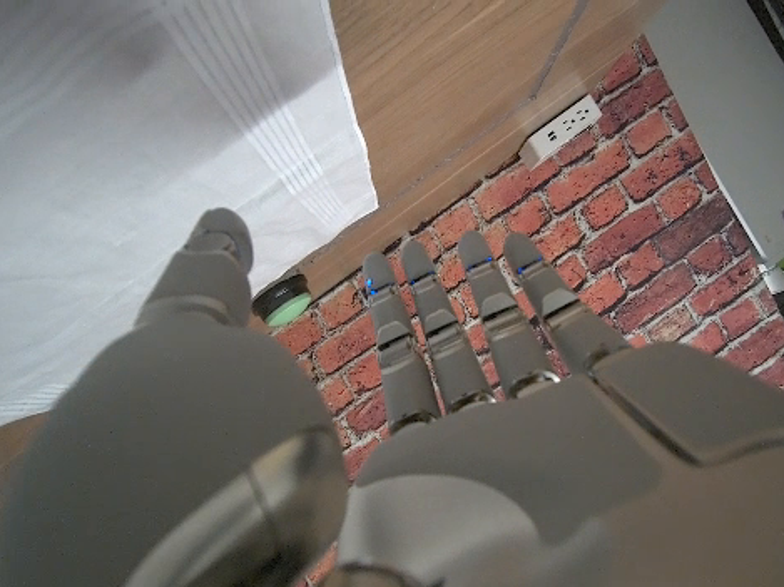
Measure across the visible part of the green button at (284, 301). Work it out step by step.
Real size ≈ 7.6 cm
Endpoints: (257, 315), (308, 290)
Size in pixels = √((308 − 257)² + (315 − 290)²) = 57 px
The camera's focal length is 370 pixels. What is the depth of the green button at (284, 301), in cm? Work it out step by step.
Depth = focal length × real size ÷ size in pixels = 370 × 7.6 ÷ 57 = 49.3 cm
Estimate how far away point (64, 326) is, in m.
0.26
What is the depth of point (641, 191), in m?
0.78
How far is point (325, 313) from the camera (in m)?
0.78
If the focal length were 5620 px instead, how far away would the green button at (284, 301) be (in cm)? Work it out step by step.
Depth = focal length × real size ÷ size in pixels = 5620 × 7.6 ÷ 57 = 749.3 cm
